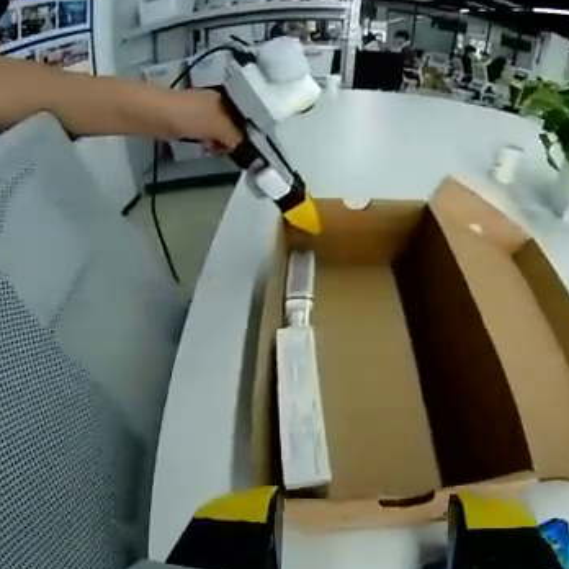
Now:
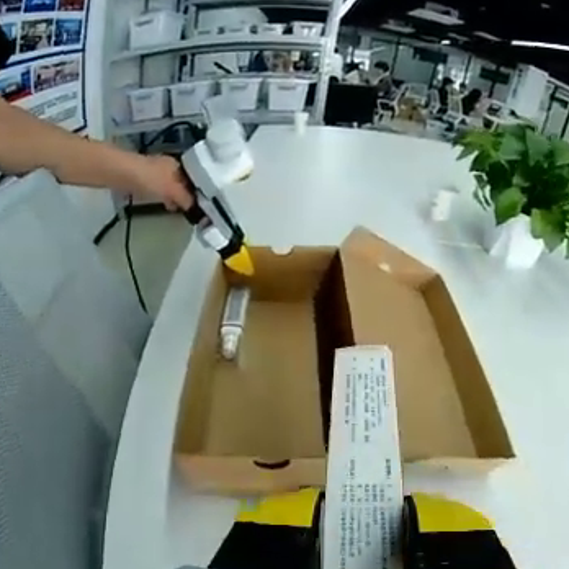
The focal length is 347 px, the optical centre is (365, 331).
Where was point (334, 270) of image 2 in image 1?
[422, 229]
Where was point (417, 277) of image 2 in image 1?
[510, 239]
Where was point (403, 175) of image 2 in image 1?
[453, 136]
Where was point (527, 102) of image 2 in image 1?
[551, 70]
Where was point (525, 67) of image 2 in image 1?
[547, 35]
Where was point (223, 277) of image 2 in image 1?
[284, 236]
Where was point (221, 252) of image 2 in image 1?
[280, 203]
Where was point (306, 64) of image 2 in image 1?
[323, 36]
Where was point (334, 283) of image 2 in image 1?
[421, 245]
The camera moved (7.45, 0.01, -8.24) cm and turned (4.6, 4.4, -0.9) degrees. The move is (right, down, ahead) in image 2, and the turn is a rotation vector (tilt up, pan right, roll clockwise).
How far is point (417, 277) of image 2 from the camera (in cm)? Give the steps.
Match in image 1: (510, 239)
Lens distortion: too large to triangulate
Estimated depth ≈ 50.0 cm
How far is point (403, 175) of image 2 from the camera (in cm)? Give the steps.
Match in image 1: (453, 136)
Lens distortion: too large to triangulate
Estimated depth ≈ 100.7 cm
